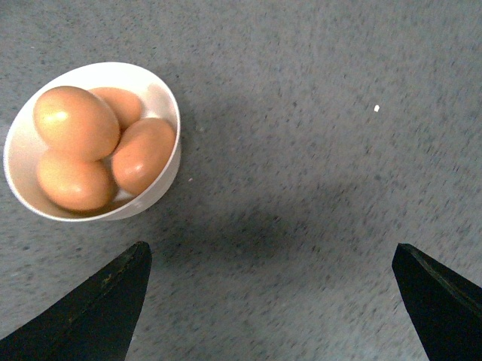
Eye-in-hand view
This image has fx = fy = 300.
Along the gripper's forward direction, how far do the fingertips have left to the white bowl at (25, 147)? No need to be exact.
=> It's 12 centimetres.
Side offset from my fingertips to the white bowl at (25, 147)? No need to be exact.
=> 16 centimetres to the left to line up with the white bowl at (25, 147).
